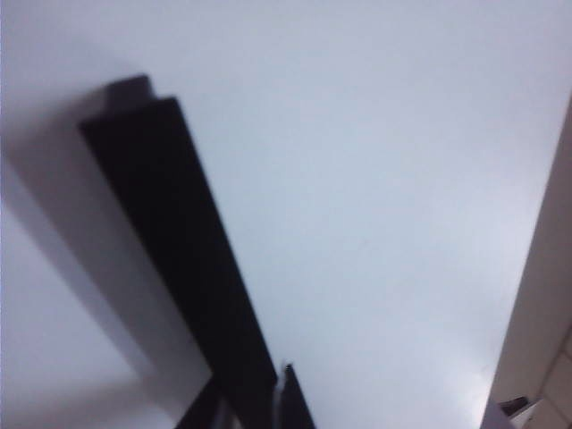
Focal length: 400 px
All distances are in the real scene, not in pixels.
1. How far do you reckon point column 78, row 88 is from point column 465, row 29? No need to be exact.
about 4 inches
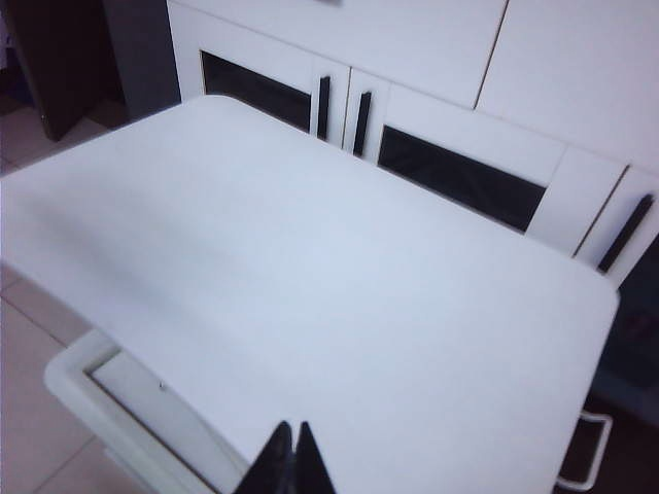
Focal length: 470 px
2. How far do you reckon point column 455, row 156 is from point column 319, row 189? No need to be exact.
about 8 inches
